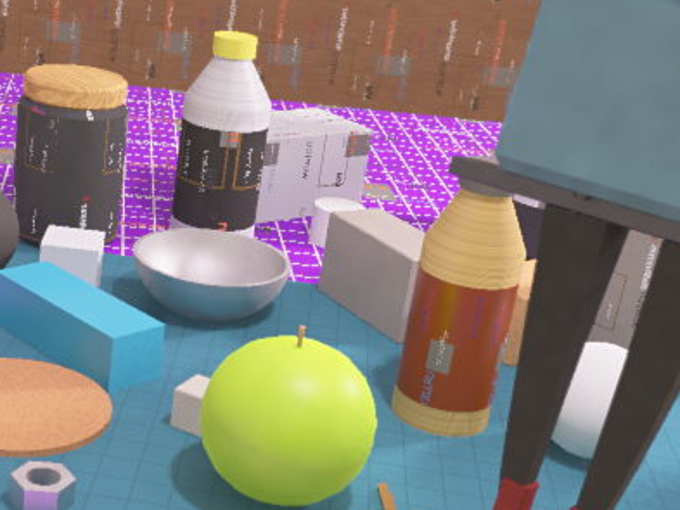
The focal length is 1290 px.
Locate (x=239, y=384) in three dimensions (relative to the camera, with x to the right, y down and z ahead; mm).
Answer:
(-45, 58, 580)

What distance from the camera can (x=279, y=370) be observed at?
0.580 m

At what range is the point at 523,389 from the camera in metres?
0.395

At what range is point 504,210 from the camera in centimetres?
67.9

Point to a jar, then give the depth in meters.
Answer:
(70, 151), 0.845 meters

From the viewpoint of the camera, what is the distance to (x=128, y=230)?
93.9 cm

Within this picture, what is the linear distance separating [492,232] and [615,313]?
0.139 m

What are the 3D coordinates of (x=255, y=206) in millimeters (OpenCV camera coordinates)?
(-61, -35, 938)

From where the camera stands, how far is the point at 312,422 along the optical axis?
571mm

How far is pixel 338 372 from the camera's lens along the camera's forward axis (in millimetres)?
589

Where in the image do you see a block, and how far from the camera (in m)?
(78, 325), 0.696 m

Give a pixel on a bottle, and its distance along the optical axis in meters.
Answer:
(461, 313), 0.682 meters

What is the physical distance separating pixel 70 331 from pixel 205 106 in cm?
24.7

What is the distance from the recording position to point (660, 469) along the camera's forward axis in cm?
71.1

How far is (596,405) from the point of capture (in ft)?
2.216
